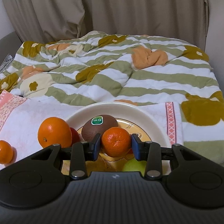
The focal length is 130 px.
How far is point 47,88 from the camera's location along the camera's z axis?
26.75 inches

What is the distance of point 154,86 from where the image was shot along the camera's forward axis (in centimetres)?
55.7

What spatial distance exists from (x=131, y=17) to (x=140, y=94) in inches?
35.36

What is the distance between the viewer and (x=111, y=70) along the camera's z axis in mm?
604

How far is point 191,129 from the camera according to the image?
12.84 inches

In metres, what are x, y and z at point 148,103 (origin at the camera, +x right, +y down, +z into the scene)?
(0.131, -0.030, 0.452)

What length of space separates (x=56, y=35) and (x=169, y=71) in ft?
3.953

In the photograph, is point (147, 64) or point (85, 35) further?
point (85, 35)

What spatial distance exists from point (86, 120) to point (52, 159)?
0.174m

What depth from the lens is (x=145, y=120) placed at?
211 millimetres

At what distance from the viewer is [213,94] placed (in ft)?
1.336

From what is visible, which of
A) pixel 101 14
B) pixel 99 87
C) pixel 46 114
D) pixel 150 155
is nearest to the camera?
pixel 150 155

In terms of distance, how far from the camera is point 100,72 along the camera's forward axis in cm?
60.2

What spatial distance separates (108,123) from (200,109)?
1.042 ft

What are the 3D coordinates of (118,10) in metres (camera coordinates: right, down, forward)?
(0.053, -0.935, 0.916)

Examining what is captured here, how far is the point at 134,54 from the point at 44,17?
1.109 metres

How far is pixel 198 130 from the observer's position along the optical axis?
0.311 meters

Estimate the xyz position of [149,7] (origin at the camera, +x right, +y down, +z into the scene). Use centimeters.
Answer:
(32.4, -90.5, 80.7)

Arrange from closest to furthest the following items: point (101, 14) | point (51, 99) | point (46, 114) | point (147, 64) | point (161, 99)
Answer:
point (46, 114) → point (161, 99) → point (51, 99) → point (147, 64) → point (101, 14)

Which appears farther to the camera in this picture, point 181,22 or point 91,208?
point 181,22

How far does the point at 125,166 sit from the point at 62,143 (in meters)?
0.091

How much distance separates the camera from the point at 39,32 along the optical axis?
43.98 inches
